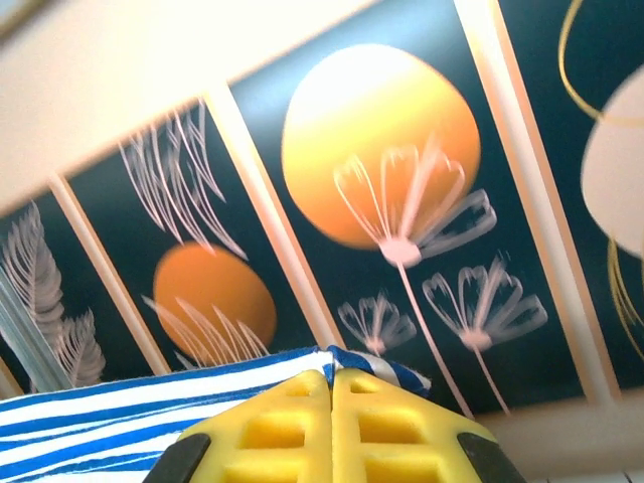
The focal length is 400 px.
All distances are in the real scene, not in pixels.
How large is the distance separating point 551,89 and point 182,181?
1.709 ft

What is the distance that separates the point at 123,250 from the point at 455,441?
732mm

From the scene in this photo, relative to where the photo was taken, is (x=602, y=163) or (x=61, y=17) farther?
(x=61, y=17)

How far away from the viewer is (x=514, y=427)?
602mm

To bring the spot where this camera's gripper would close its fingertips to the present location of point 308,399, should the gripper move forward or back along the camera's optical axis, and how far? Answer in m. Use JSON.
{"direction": "back", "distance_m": 0.018}

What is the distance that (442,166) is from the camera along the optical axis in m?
0.519

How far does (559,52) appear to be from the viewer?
45.0 centimetres

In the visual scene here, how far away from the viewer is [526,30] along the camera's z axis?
0.451 m

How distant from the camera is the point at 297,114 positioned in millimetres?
546

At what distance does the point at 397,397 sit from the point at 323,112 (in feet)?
1.663

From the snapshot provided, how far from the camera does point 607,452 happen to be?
56.8cm

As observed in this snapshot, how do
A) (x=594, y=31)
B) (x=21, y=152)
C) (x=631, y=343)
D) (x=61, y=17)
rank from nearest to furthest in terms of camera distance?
(x=594, y=31) < (x=631, y=343) < (x=61, y=17) < (x=21, y=152)

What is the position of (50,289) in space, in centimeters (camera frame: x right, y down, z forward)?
(-52.7, 8.5, 76.6)

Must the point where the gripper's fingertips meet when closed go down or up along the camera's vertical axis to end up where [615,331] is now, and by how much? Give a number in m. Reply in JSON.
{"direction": "down", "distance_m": 0.080}

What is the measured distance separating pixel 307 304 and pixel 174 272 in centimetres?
23.8

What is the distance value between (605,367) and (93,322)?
33.99 inches

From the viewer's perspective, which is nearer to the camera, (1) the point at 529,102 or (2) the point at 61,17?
(1) the point at 529,102

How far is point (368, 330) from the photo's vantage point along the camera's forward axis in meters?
0.618

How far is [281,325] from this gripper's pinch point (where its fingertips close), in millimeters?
575

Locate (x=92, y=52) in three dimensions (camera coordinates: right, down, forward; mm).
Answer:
(-349, -294, 599)

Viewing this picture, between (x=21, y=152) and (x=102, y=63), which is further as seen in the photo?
(x=21, y=152)

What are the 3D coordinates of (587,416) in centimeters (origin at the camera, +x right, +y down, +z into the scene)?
(38.3, 24.6, 56.7)

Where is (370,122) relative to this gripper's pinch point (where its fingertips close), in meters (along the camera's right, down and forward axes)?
(0.063, -0.198, 0.432)

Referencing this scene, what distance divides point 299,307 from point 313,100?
12.32 inches

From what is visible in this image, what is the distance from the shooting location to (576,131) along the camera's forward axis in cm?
46.9

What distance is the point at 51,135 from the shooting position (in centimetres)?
66.1

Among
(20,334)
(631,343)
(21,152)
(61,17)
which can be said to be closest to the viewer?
(631,343)
